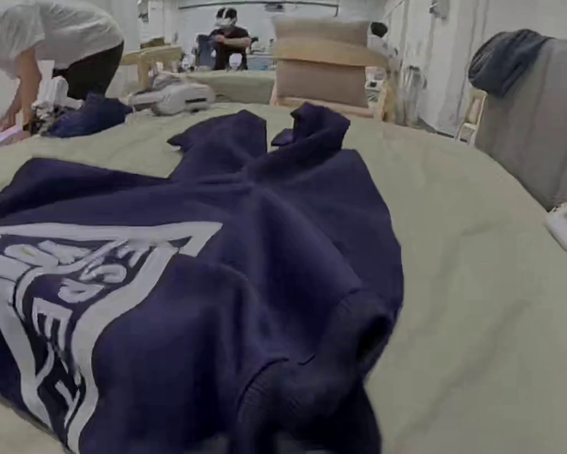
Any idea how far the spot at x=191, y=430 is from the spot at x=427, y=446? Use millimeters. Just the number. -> 127
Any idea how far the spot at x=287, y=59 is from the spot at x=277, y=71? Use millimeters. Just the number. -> 136
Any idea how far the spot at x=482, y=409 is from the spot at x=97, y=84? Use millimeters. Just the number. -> 1554
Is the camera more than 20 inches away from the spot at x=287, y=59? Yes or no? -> yes
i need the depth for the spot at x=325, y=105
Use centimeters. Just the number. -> 132.8
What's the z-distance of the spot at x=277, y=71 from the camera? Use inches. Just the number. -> 54.0
